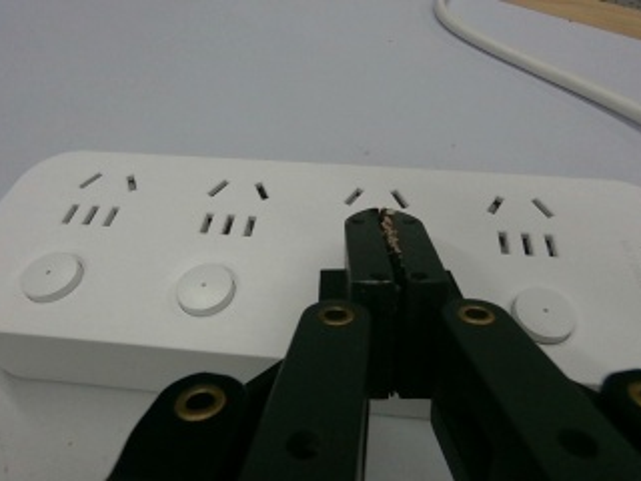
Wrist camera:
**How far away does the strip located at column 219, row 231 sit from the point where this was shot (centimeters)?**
In camera coordinates, the strip located at column 219, row 231 has a depth of 12.4 centimeters.

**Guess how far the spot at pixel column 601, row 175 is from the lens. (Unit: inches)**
The distance between the lens and the spot at pixel column 601, row 175 is 7.0 inches.

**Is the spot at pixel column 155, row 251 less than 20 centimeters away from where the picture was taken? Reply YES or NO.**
YES.

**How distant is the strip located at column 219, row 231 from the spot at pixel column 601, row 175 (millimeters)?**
The Euclidean distance from the spot at pixel column 601, row 175 to the strip located at column 219, row 231 measures 158 millimeters.

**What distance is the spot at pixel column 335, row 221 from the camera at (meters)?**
The distance from the camera to the spot at pixel column 335, row 221 is 0.124 meters.

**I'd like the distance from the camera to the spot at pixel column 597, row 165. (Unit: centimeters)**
The spot at pixel column 597, row 165 lies at roughly 18.2 centimeters from the camera.

